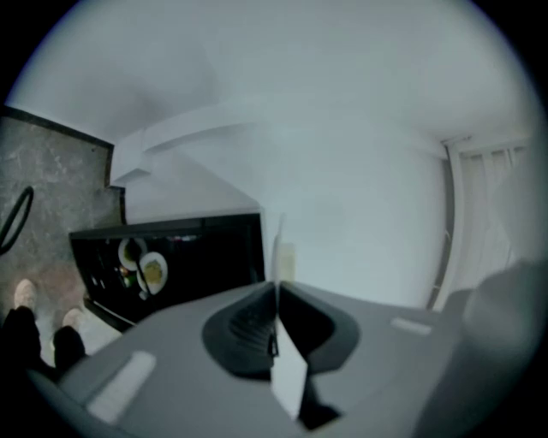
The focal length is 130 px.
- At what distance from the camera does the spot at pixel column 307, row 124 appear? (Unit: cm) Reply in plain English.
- Approximately 49.7 centimeters.
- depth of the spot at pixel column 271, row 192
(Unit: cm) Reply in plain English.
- Around 55.1 centimeters.
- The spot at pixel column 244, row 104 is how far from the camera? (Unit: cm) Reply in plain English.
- Around 45.9 centimeters.
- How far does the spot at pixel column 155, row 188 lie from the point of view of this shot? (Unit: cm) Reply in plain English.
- The camera is 54.4 centimeters from the spot at pixel column 155, row 188.
